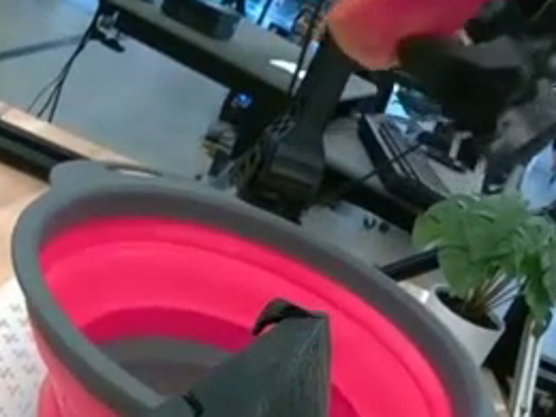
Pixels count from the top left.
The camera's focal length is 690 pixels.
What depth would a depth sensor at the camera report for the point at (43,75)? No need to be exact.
Roughly 161 inches
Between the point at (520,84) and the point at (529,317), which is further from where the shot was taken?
The point at (529,317)
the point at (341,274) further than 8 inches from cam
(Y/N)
Y
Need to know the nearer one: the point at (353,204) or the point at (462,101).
The point at (462,101)
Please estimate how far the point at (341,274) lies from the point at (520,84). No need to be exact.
Roughly 6 inches
